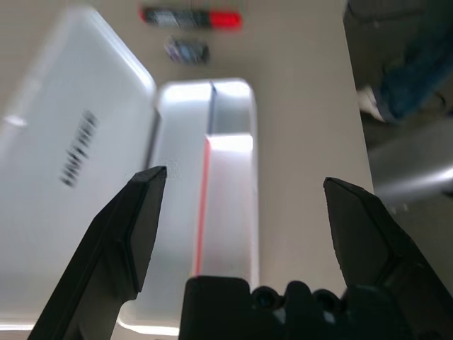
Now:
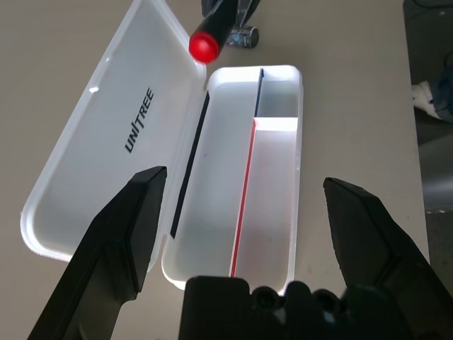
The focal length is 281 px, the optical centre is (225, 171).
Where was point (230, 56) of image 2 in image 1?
[180, 72]
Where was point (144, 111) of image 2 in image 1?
[84, 137]
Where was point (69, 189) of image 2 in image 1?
out of view
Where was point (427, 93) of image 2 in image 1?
[371, 97]
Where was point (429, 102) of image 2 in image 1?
[373, 106]
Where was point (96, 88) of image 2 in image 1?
[21, 121]
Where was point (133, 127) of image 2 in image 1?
[69, 156]
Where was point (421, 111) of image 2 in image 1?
[367, 115]
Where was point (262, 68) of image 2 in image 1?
[213, 85]
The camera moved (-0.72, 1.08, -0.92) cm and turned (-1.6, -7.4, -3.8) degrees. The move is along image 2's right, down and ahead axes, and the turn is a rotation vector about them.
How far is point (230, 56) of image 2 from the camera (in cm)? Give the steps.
Match in image 1: (180, 72)
Lens distortion: small
Without the rotation = (180, 72) rotated by (1.6, 7.4, 3.8) degrees = (223, 63)
Shift in x = 223 - 230 = -7 px, too small to triangulate
Depth: about 30.8 cm
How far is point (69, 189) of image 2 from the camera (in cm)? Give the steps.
Match in image 1: out of view, so can't triangulate
Depth: about 14.6 cm
